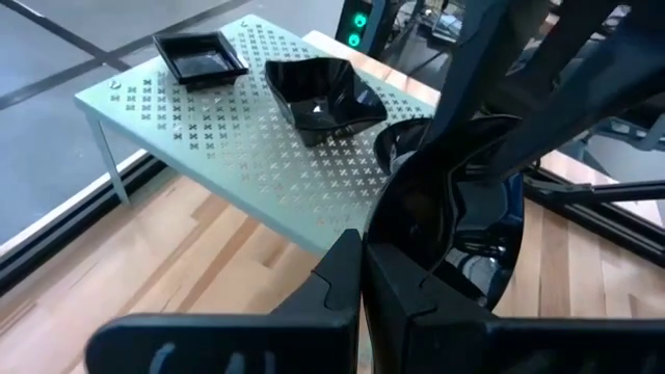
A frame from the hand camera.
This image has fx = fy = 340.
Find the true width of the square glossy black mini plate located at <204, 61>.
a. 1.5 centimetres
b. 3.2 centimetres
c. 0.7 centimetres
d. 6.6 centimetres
d
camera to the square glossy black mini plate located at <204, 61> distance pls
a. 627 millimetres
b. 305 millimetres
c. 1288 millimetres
b
